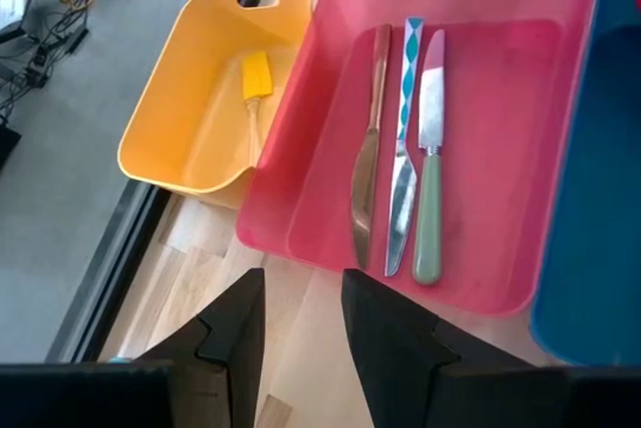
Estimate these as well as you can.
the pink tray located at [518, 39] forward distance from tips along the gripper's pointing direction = 233 mm
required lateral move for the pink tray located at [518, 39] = Right
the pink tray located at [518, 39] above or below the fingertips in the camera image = Above
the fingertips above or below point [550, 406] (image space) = Above
